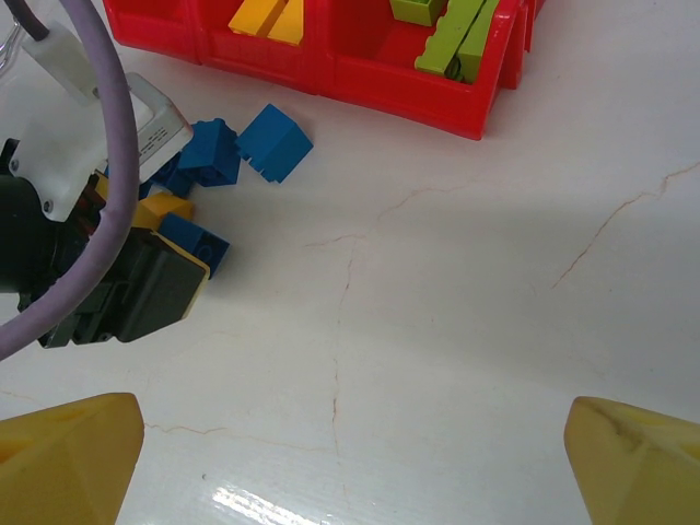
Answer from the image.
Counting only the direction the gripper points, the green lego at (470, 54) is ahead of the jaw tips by 220 millimeters.
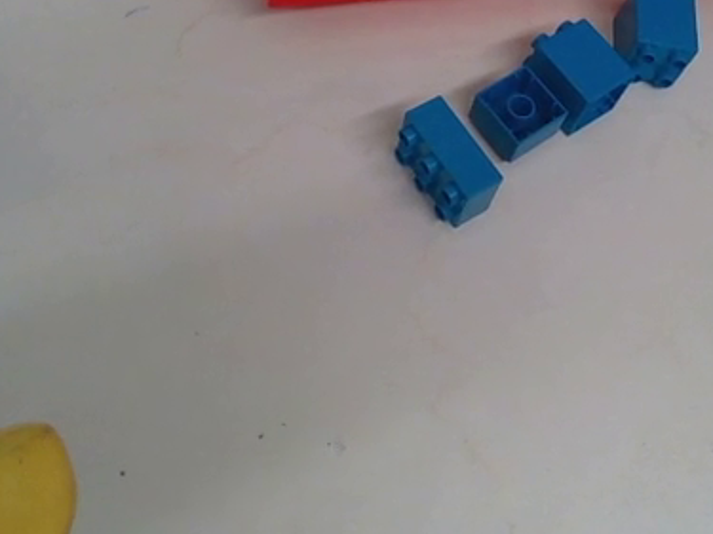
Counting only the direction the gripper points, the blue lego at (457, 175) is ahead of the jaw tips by 213 millimeters.
